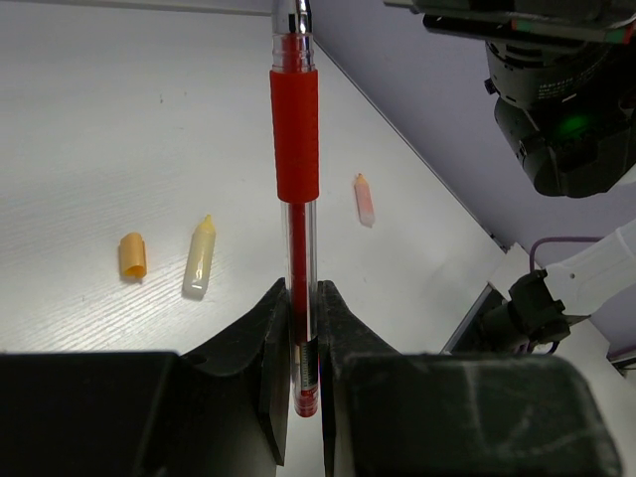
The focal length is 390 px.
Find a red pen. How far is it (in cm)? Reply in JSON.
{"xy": [294, 75], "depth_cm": 7.8}
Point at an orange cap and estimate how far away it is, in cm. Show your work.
Location: (131, 245)
Opposite edges: (131, 234), (134, 277)
Size in the image = √((134 - 131)² + (277 - 234)²) = 43 px
Actual size ≈ 4.3 cm
Distance from the camera = focal length × actual size / size in the image = 390 × 4.3 / 43 = 39.0 cm
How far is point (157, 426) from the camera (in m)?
0.038
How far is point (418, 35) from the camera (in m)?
0.784
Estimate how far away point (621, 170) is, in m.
0.211
